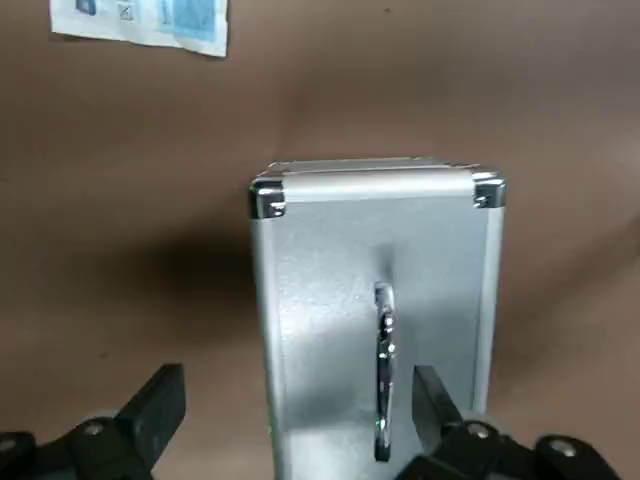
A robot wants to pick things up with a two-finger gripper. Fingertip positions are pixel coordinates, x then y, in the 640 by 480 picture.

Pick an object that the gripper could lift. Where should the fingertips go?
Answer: [[356, 374], [404, 373]]

